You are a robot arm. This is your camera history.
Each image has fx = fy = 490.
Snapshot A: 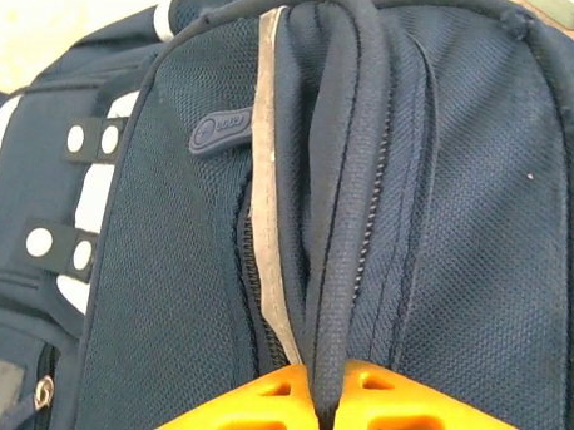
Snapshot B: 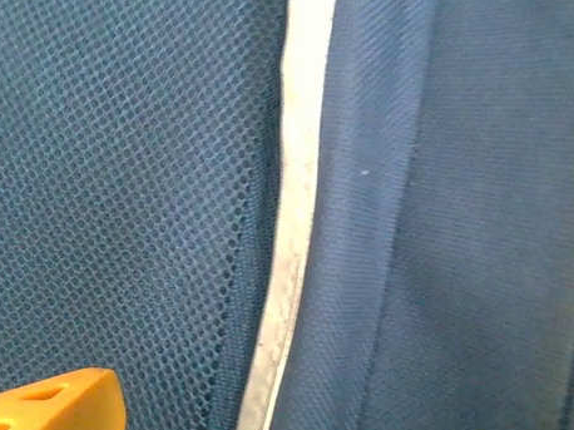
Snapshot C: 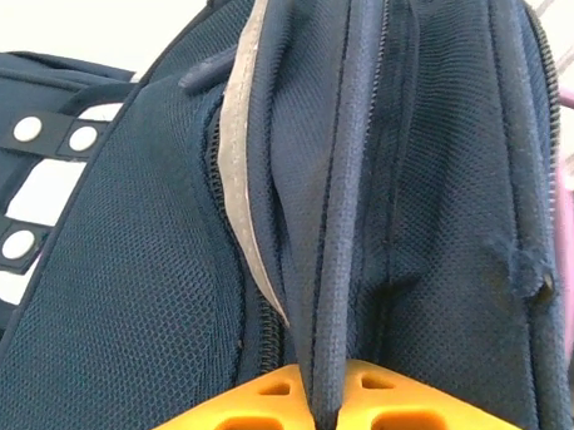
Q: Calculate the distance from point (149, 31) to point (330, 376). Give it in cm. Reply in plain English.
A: Straight line: 51.9 centimetres.
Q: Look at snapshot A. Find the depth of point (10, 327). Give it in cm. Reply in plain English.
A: Maybe 28.2 centimetres.
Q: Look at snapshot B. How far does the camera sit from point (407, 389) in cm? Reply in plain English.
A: Roughly 9.4 centimetres.
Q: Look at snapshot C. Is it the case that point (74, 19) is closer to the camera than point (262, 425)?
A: Nope
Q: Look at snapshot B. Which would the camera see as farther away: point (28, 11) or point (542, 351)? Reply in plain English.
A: Point (28, 11).
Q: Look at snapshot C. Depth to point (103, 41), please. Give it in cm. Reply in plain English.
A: The depth is 48.8 centimetres.
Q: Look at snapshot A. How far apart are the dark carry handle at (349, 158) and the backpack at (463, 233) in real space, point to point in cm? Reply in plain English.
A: About 3.6 centimetres, straight-line.
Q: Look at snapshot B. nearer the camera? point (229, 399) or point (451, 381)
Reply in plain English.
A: That would be point (451, 381).
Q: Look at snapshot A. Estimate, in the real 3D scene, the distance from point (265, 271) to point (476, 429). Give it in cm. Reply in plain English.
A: Best guess: 5.7 centimetres.
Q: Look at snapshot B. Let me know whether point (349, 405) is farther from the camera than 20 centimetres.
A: Nope
